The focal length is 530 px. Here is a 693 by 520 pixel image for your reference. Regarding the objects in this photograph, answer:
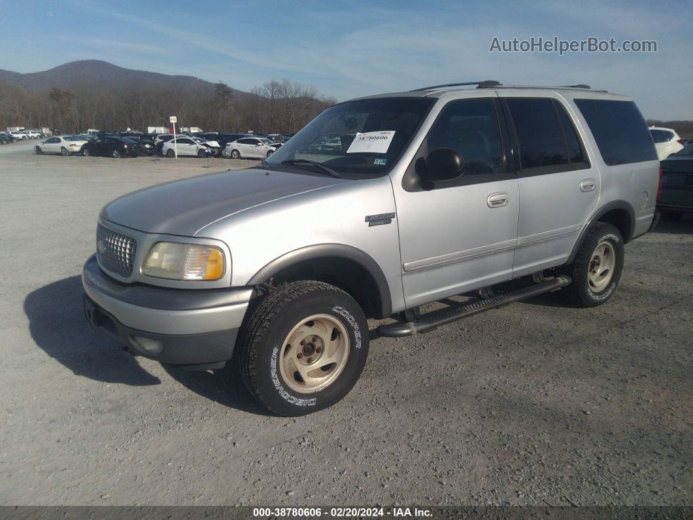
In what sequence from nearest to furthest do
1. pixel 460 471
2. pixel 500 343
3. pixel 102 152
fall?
pixel 460 471 → pixel 500 343 → pixel 102 152

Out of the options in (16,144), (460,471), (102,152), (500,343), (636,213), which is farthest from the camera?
(16,144)

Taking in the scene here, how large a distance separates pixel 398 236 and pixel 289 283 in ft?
2.60

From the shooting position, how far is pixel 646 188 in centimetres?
537

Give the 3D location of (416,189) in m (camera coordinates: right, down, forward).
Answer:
(0.47, -0.48, 3.55)

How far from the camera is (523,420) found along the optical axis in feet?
10.5

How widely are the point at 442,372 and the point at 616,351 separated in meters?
1.50

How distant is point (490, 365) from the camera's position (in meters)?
4.00

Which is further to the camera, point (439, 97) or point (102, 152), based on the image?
point (102, 152)

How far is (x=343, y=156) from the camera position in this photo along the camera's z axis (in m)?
3.86

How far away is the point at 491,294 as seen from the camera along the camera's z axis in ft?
14.4

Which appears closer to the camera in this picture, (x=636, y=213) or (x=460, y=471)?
(x=460, y=471)

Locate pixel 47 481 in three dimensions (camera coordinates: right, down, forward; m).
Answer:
(-1.51, 1.12, 2.67)

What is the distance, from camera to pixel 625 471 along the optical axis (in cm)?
275

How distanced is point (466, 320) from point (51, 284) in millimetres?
4365

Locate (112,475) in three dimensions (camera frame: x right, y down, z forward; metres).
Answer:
(-1.21, 1.11, 2.72)

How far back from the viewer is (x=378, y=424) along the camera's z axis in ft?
10.5

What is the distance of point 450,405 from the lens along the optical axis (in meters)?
3.41

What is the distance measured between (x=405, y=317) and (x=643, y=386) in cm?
171

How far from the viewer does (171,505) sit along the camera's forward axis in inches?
98.9

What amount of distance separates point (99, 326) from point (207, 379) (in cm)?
86

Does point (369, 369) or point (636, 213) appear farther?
point (636, 213)

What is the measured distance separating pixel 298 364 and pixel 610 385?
2189 mm
